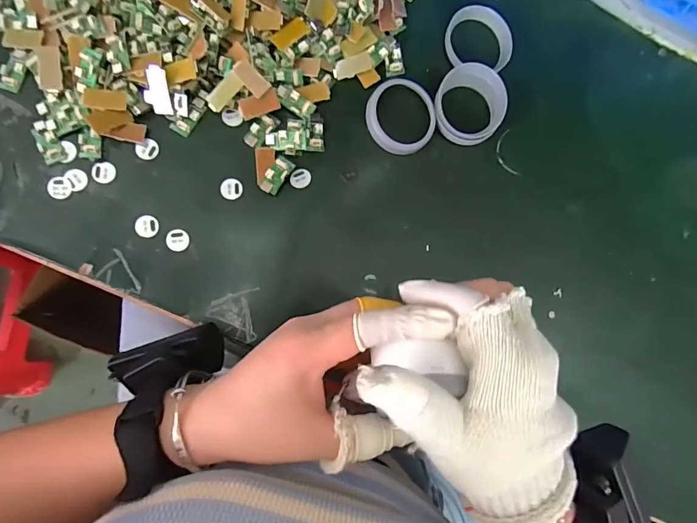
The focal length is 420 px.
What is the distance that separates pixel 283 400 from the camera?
0.217 meters

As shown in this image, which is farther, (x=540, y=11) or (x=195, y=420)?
(x=540, y=11)

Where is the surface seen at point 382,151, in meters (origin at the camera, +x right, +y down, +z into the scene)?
(0.028, -0.089, 0.352)

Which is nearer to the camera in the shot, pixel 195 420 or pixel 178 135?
pixel 195 420

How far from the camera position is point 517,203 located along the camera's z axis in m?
0.369

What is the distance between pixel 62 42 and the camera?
33.8 centimetres

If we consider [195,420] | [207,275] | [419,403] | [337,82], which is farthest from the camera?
[337,82]

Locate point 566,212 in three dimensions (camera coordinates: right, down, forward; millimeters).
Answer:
(197, -44, 374)

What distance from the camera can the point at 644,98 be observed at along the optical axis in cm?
39.9

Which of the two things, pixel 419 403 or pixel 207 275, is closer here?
pixel 419 403

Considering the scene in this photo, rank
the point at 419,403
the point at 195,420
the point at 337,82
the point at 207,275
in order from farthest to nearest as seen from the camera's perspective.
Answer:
the point at 337,82 → the point at 207,275 → the point at 195,420 → the point at 419,403

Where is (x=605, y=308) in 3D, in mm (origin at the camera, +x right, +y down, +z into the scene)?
(230, 43, 362)

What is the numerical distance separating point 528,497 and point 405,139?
0.268 meters

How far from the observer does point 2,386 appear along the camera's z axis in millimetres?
888

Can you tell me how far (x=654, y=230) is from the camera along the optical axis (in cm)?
38.0

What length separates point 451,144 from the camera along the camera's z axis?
1.197 ft

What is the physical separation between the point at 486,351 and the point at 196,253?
233 millimetres

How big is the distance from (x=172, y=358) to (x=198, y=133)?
182 mm

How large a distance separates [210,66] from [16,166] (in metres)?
0.162

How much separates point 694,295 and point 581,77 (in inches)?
9.04

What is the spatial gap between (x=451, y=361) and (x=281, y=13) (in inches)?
11.84

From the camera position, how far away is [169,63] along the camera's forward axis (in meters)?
0.338

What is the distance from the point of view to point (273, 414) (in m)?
0.216
